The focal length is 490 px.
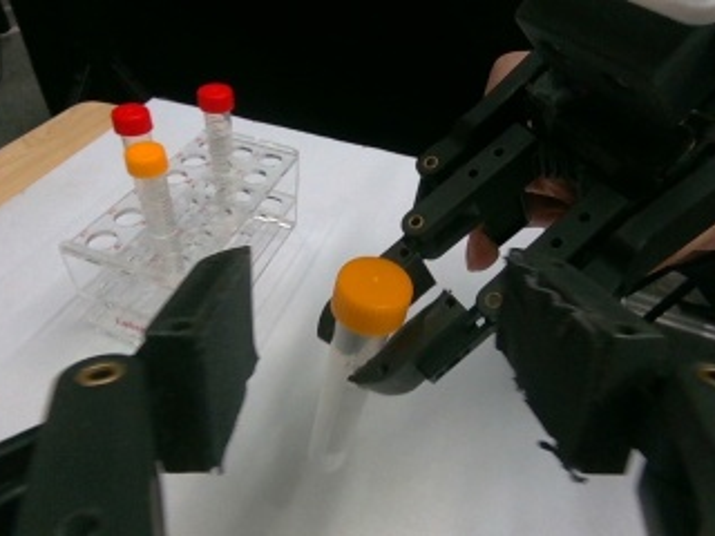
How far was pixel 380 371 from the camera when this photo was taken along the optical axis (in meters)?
0.144

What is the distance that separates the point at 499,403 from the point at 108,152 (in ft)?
1.345

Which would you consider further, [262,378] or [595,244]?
[262,378]

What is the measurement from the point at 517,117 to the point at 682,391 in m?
0.124

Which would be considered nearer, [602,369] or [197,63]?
[602,369]

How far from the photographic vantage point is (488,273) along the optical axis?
0.384 meters

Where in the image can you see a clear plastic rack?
(229, 211)

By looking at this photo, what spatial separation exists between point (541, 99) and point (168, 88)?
1.293 m

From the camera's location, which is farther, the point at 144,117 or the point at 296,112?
the point at 296,112

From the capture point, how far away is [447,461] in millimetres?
271

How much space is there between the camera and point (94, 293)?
31.6 centimetres

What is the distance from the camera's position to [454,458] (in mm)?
273

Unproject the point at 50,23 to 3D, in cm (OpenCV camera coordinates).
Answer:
(-78.0, -62.1, 118.5)

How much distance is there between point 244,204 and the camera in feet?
1.010

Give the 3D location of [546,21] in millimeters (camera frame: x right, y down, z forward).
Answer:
(46, -60, 120)

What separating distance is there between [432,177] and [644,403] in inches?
4.24

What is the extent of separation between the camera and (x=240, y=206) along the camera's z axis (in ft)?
1.001

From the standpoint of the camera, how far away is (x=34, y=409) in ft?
0.866
